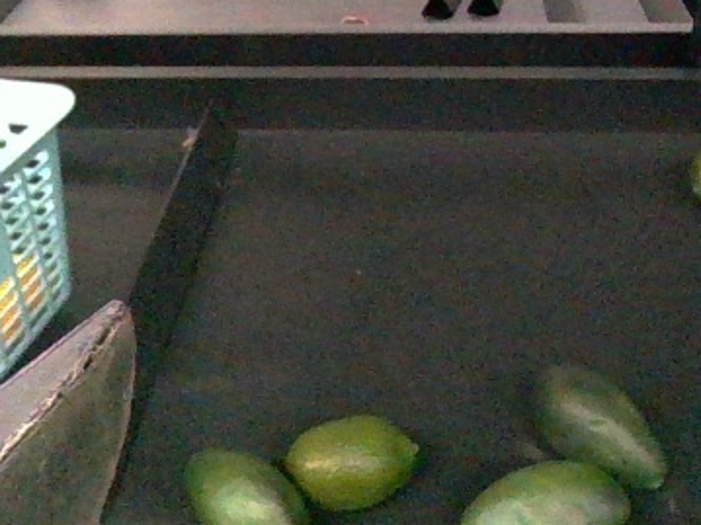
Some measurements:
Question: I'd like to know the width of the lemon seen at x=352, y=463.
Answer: Looks like 6.9 cm.

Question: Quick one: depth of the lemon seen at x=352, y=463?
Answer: The camera is 49.2 cm from the lemon seen at x=352, y=463.

